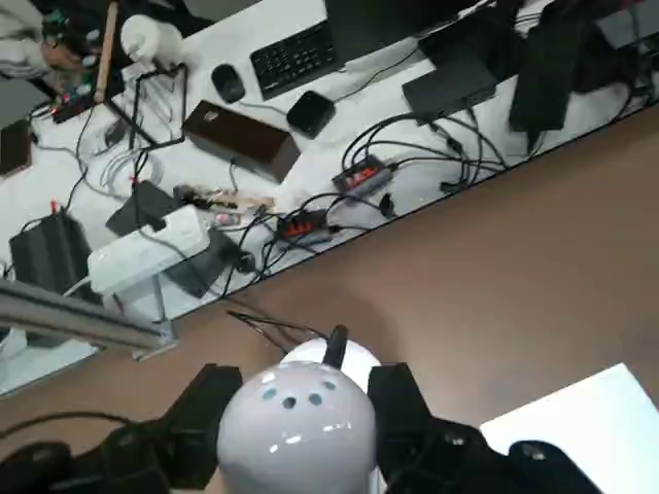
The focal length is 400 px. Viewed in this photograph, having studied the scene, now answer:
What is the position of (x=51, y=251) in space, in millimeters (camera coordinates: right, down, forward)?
(-535, 1, 753)

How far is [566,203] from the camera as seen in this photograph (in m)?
0.628

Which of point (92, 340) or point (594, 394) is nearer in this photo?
point (594, 394)

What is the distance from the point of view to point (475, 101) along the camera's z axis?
0.726 metres

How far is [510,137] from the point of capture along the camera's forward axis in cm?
69.6

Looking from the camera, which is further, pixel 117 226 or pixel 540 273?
pixel 117 226

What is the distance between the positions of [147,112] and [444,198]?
2.294 feet

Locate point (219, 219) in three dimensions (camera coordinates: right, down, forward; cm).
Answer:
(-21.6, -6.0, 76.1)

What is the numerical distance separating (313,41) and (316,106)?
0.178m

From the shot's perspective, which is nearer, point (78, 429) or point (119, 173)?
point (78, 429)

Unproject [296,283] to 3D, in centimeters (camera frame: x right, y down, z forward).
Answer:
(-6.2, 5.5, 68.0)

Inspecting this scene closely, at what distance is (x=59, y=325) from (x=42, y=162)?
0.630m

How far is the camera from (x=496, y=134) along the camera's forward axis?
704mm

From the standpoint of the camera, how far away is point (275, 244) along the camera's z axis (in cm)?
70.9

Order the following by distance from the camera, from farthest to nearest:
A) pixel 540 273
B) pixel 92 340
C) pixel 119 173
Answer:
1. pixel 119 173
2. pixel 540 273
3. pixel 92 340

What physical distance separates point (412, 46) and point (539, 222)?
45.3 centimetres

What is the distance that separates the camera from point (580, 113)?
2.248 feet

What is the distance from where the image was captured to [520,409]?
54.1cm

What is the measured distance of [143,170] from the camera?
2.801 ft

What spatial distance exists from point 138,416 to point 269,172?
0.472 m

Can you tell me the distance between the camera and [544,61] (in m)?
0.663

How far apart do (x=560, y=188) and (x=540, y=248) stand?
111 millimetres

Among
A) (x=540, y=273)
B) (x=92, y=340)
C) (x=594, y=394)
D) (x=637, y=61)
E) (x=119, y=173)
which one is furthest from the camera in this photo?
(x=119, y=173)
